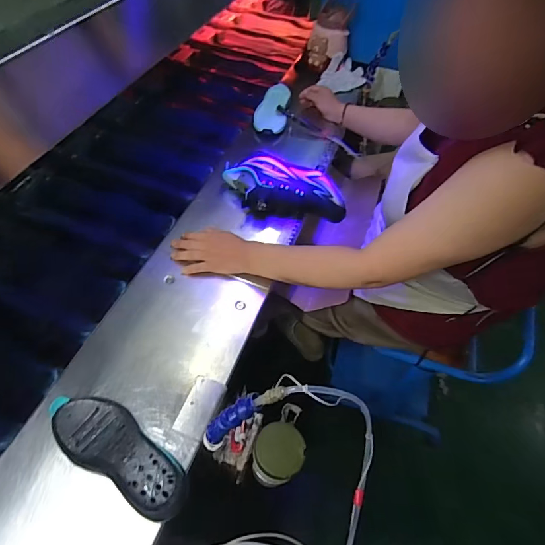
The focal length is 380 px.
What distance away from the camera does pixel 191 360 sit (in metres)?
0.616

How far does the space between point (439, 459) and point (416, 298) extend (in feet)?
2.884

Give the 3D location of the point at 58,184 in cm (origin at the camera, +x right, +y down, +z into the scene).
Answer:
(-50.8, -20.9, 87.7)

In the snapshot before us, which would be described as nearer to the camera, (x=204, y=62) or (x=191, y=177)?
(x=191, y=177)

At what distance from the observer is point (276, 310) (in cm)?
137.2

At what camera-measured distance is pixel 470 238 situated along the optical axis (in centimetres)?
54.4

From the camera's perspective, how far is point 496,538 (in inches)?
48.08

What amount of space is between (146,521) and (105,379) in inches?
8.07

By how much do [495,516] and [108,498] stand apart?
1284mm

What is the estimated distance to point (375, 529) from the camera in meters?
1.119

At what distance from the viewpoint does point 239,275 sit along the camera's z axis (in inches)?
27.99

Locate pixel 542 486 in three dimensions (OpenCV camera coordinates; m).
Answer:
(0.882, 0.701, 1.306)

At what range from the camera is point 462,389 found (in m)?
1.410

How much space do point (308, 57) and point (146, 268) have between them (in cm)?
90.5

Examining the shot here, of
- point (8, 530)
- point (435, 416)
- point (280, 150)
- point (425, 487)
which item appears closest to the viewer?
point (8, 530)

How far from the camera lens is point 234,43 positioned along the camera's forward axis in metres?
1.501

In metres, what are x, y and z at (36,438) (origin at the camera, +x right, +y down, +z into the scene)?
(-0.326, 0.229, 0.518)

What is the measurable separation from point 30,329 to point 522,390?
158.6 centimetres

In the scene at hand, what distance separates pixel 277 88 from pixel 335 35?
0.914ft

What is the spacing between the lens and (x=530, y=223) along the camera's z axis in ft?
1.633

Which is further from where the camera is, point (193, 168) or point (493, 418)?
point (493, 418)

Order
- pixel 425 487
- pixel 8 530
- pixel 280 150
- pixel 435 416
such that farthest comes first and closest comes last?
pixel 435 416 > pixel 425 487 > pixel 280 150 > pixel 8 530
